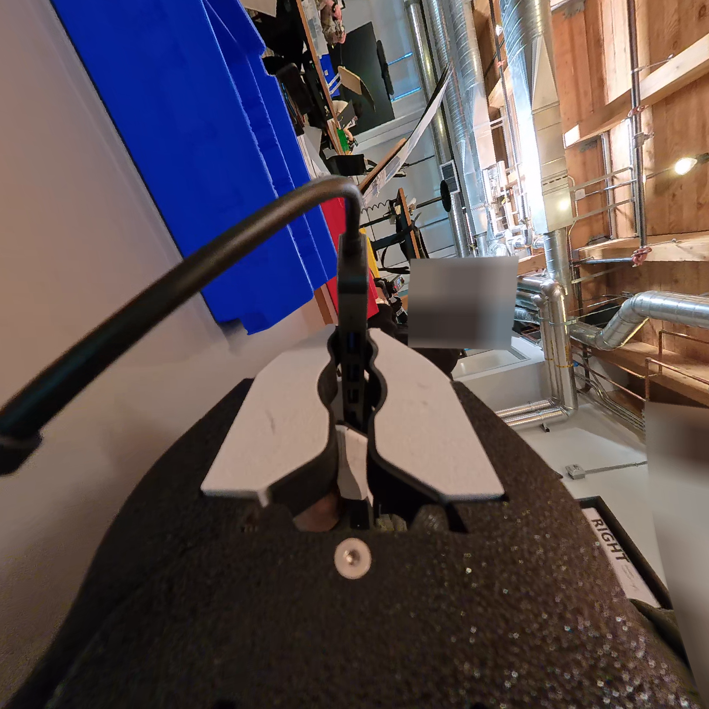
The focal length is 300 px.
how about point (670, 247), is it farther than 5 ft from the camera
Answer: Yes
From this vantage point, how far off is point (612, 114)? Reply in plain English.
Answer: From where the picture was taken, point (612, 114) is about 8.5 ft away.
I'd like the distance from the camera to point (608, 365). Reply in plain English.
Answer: Point (608, 365) is at a depth of 11.6 ft.
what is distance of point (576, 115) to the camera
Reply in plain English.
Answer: The z-distance from the camera to point (576, 115) is 10.9 ft.
